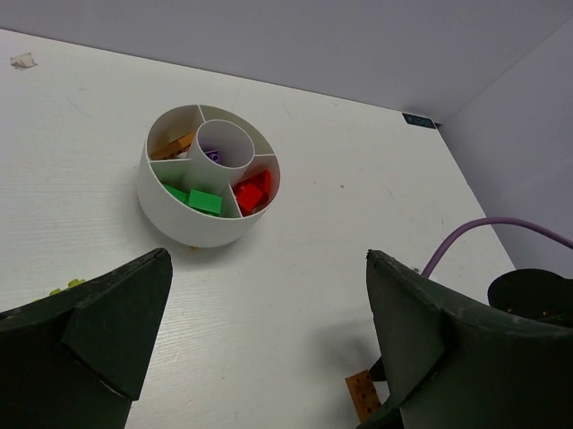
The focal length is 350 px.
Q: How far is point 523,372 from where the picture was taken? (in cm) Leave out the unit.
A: 5.3
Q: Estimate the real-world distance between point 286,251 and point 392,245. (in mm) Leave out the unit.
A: 204
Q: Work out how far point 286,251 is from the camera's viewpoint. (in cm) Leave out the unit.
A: 47.3
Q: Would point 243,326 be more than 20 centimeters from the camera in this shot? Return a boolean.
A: True
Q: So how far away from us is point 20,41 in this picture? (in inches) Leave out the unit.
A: 17.2
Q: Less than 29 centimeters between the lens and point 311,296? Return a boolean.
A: False
